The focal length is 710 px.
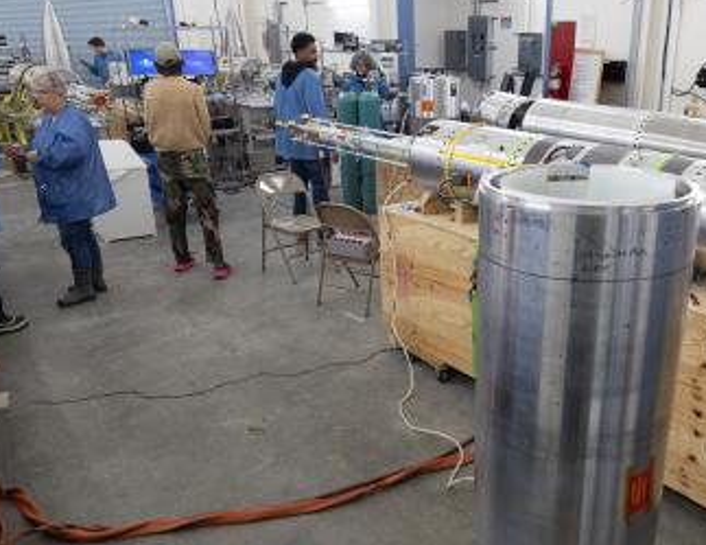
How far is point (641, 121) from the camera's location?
264 centimetres

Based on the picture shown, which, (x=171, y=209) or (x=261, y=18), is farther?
(x=261, y=18)

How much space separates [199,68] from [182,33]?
7.00 feet

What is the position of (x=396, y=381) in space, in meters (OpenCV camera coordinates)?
(0.25, 0.58, 3.69)

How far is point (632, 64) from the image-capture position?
5329 millimetres

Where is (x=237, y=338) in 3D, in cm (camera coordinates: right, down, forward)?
(-65, 40, 437)

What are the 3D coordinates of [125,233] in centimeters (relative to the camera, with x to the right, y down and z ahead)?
(-183, -30, 642)

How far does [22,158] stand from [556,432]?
7723mm

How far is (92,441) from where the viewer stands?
3389mm

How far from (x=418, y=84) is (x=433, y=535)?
5.37 meters

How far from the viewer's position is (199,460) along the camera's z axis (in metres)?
3.15

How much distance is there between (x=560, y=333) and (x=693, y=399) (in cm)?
140

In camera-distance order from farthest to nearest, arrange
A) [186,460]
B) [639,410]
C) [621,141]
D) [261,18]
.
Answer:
[261,18]
[186,460]
[621,141]
[639,410]

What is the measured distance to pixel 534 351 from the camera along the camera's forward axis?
1.26 metres

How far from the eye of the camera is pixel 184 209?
5550 mm

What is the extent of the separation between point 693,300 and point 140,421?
8.38 ft

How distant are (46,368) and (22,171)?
535cm

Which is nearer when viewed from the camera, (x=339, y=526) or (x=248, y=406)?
(x=339, y=526)

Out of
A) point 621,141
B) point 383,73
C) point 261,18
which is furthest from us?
point 261,18

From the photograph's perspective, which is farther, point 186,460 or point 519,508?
point 186,460

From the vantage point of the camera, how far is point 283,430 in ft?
10.9

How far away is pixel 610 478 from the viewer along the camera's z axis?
1290mm

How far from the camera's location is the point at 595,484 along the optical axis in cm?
129
